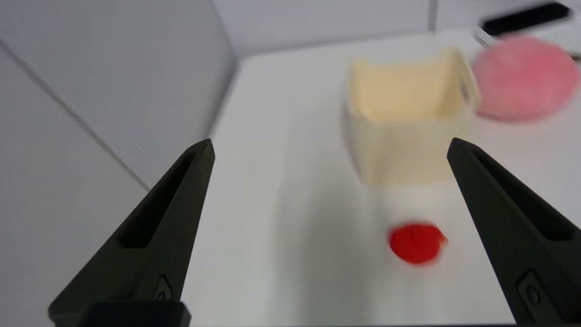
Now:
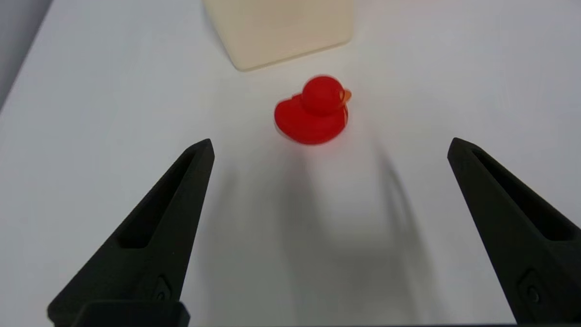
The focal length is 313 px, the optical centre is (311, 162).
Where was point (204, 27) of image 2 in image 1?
[341, 137]
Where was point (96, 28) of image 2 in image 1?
[263, 116]
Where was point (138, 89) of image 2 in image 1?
[290, 177]
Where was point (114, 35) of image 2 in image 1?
[275, 125]
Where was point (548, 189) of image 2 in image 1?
out of view
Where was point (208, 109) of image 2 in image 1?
[339, 209]
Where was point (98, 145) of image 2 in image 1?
[260, 215]
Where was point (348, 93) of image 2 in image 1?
[446, 237]
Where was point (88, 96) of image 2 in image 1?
[255, 173]
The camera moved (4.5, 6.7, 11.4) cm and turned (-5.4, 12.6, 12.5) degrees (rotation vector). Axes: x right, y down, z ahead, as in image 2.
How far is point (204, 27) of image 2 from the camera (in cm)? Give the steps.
Same point in image 1: (341, 137)
Lens distortion: small
With the camera's turn undone = (341, 137) rotated by (5.4, -12.6, -12.5) degrees = (263, 108)
Disparity in y = 108 - 27 = 81 px
Pixels from centre = 108 - 162 = -54 px
Depth = (focal length * move down - pixels from centre * move ahead) / disparity = (313 * 6.7 - (-54) * 11.4) / 81 = (2097.1 - (-615.6)) / 81 = 2712.7 / 81 = 33.5 cm
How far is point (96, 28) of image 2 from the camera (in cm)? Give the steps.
Same point in image 1: (263, 116)
Lens distortion: small
With the camera's turn undone = (263, 116) rotated by (5.4, -12.6, -12.5) degrees = (175, 102)
Disparity in x = 175 - 96 = 79 px
Pixels from centre = 175 - 311 = -136 px
Depth = (focal length * move right - pixels from centre * move ahead) / disparity = (313 * 4.5 - (-136) * 11.4) / 79 = (1408.5 - (-1550.4)) / 79 = 2958.9 / 79 = 37.5 cm
